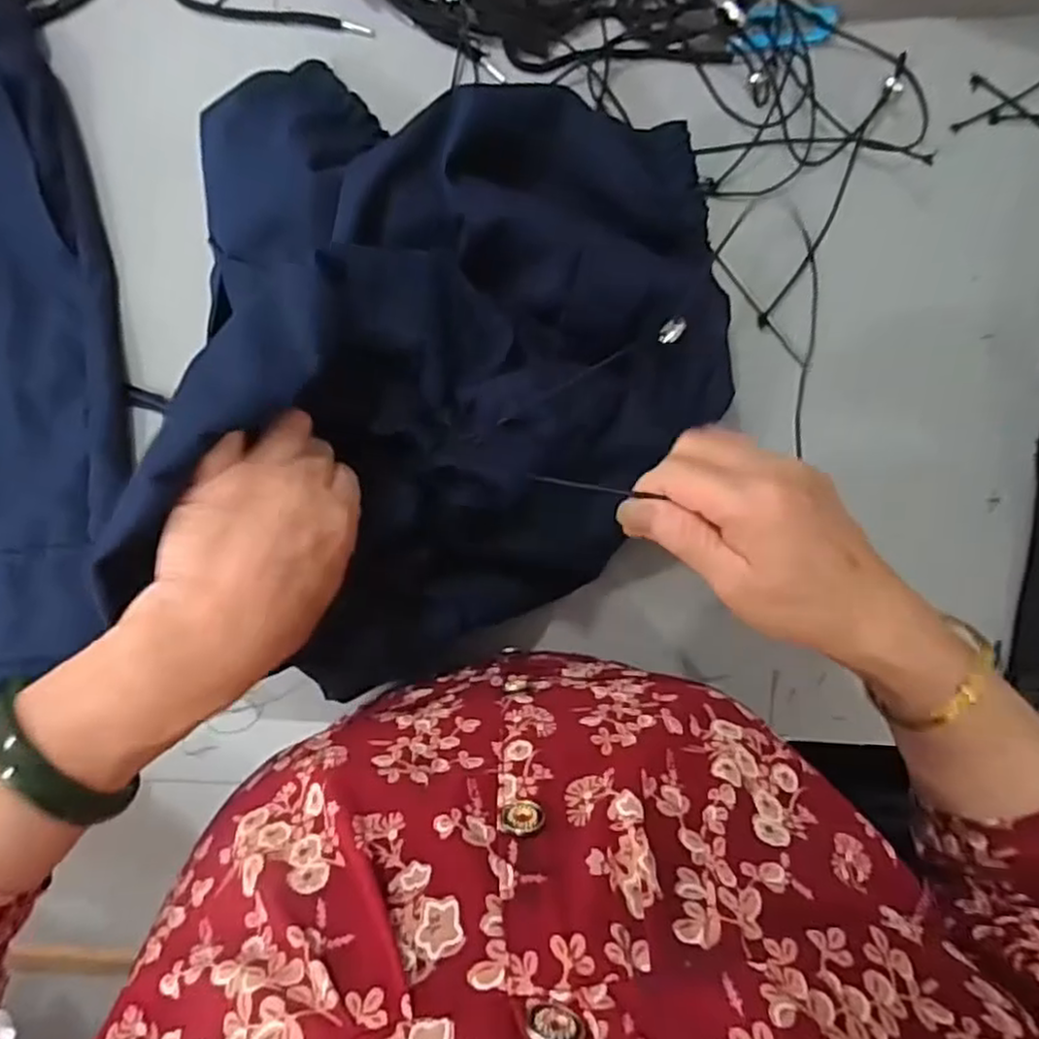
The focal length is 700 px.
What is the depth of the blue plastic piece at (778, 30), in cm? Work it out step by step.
Endpoints: (731, 38), (837, 23)
Physical size ≈ 6.8 cm
Size in pixels = √((837 - 731)² + (38 - 23)²) = 107 px
Distance = focal length × physical size / size in pixels = 700 × 6.8 / 107 = 44.5 cm
